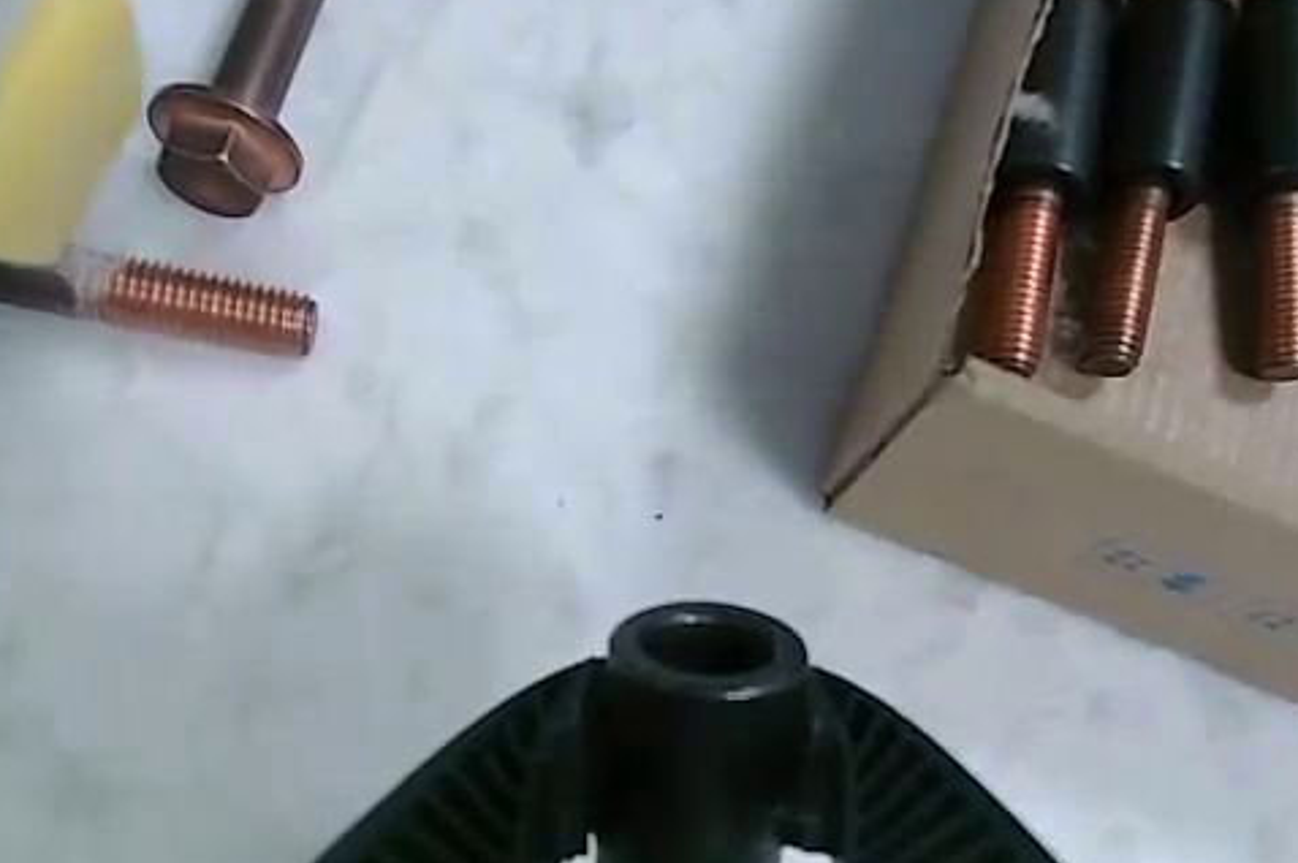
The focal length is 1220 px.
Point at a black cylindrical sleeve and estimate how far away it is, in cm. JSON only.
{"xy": [693, 856], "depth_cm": 12.3}
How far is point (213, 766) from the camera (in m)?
0.159
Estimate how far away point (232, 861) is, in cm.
15.6
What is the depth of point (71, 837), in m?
0.154
